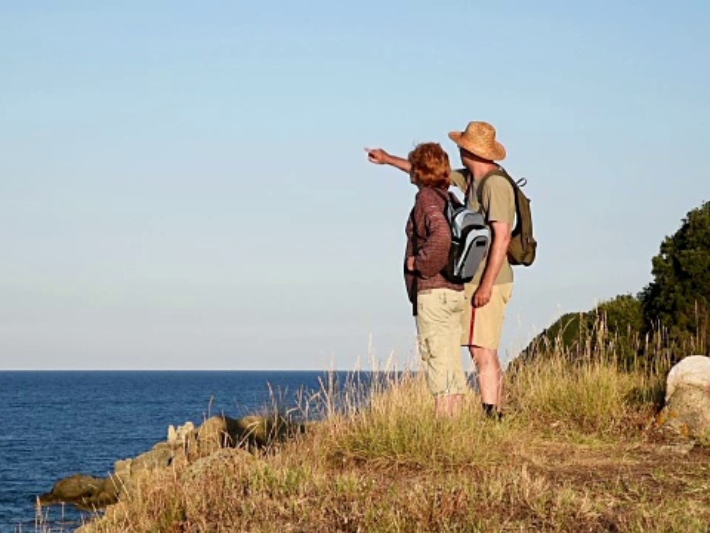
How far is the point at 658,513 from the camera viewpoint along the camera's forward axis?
6.70 metres

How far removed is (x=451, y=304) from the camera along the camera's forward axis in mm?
9031

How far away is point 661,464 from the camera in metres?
8.79

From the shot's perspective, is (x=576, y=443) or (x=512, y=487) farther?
(x=576, y=443)

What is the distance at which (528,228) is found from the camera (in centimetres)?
963

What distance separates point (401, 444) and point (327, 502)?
63.8 inches

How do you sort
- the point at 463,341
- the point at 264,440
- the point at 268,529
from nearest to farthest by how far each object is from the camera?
the point at 268,529 → the point at 463,341 → the point at 264,440

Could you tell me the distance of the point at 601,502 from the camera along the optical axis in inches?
277

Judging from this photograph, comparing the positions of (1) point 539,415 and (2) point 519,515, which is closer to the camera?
(2) point 519,515

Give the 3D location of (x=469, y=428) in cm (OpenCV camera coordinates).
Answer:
(83, 118, 866)

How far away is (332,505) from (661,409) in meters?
4.55

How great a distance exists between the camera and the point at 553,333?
58.3ft

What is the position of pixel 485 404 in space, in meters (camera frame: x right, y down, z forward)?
(1.07, 1.13, 9.72)

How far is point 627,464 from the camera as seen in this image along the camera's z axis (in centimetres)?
878

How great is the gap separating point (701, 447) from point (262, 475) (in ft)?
13.0

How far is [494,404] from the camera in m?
9.74

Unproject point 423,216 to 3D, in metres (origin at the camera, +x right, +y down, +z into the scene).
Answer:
(0.51, -0.37, 8.91)

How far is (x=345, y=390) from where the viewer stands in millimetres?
9472

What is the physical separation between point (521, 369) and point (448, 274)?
10.00 ft

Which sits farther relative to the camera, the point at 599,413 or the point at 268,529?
the point at 599,413

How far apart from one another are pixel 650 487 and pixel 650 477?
422 mm

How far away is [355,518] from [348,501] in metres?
0.42

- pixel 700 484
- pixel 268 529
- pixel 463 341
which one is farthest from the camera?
pixel 463 341
